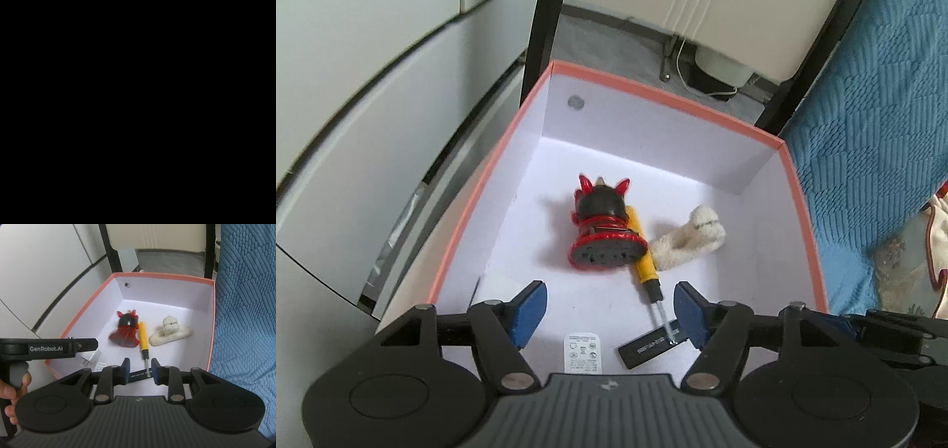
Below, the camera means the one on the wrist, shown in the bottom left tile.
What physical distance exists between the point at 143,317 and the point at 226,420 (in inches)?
14.37

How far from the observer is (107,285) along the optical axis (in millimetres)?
374

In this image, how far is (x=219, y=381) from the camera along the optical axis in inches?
2.47

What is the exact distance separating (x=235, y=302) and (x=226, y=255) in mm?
135

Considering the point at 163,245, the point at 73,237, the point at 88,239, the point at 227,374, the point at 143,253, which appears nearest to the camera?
the point at 227,374

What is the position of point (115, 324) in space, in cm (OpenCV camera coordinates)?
(-7.6, -1.7, 40.0)

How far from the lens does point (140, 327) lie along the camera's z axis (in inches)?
13.36

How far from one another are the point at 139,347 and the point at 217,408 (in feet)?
0.956

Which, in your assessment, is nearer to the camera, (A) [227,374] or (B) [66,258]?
(A) [227,374]

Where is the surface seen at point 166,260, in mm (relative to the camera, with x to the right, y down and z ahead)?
(351, -909, 1442)

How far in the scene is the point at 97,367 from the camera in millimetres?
261

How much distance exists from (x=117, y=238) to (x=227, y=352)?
459mm

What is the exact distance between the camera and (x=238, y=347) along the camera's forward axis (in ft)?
0.853

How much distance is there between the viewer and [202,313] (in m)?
0.345

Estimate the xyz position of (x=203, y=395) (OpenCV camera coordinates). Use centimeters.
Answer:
(3.3, 3.4, 5.3)

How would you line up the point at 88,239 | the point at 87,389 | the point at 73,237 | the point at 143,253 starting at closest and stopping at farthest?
the point at 87,389 < the point at 73,237 < the point at 88,239 < the point at 143,253

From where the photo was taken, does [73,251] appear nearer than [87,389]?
No

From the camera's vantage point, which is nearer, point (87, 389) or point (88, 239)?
point (87, 389)

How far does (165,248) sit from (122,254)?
0.411m

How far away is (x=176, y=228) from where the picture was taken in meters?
0.230

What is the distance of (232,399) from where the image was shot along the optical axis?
0.146ft

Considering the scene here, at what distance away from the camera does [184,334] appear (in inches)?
11.65

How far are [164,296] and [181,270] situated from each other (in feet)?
3.611
